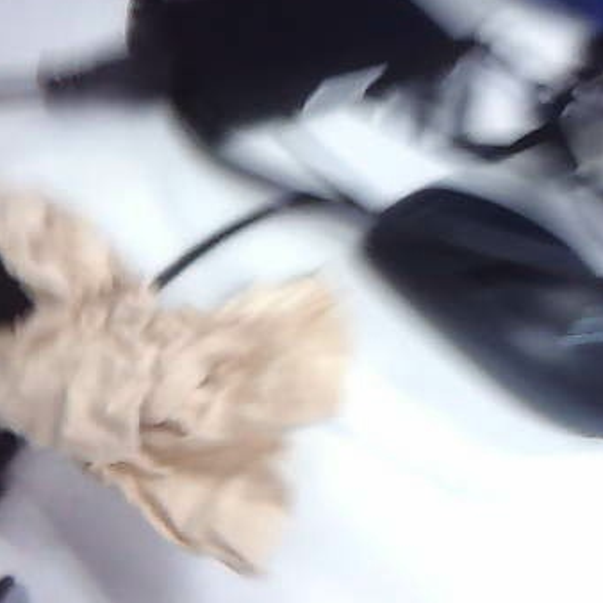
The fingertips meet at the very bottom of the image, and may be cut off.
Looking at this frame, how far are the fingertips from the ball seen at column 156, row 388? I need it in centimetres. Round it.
The distance from the fingertips to the ball seen at column 156, row 388 is 13 centimetres.
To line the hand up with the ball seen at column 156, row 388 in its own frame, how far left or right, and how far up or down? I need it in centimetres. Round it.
To line the gripper up with the ball seen at column 156, row 388 in its own frame, it should move 6 centimetres to the left and 5 centimetres down.
